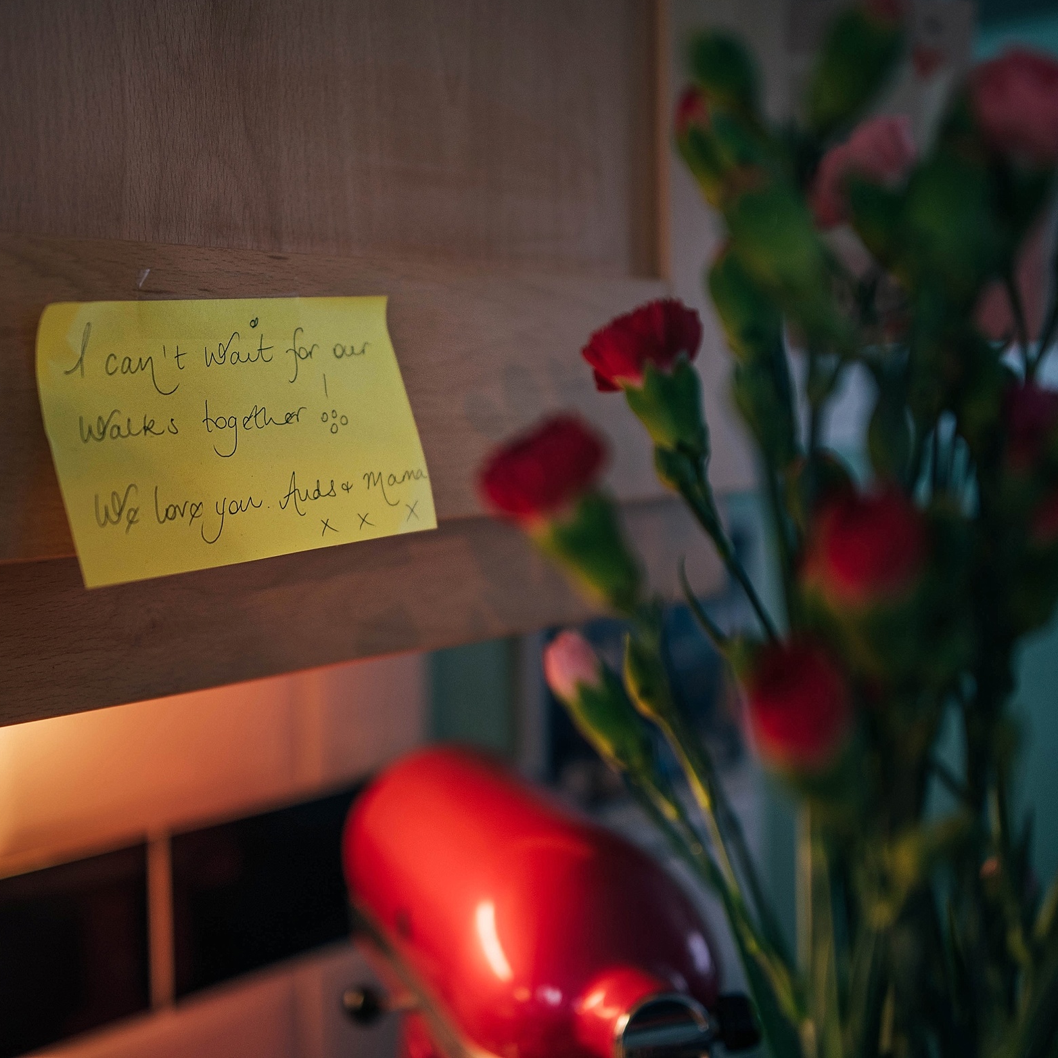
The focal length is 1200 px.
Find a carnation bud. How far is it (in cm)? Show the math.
Location: (564, 506)
Opposite edges: (519, 438), (632, 607)
Span in the image = sqrt((632 - 519)^2 + (607 - 438)^2) = 203 px
Physical span ≈ 5.1 cm
Distance from the camera = focal length * physical span / span in the image = 1200 * 5.1 / 203 = 30.1 cm
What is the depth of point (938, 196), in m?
0.27
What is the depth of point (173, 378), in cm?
42.9
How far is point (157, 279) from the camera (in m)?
0.43
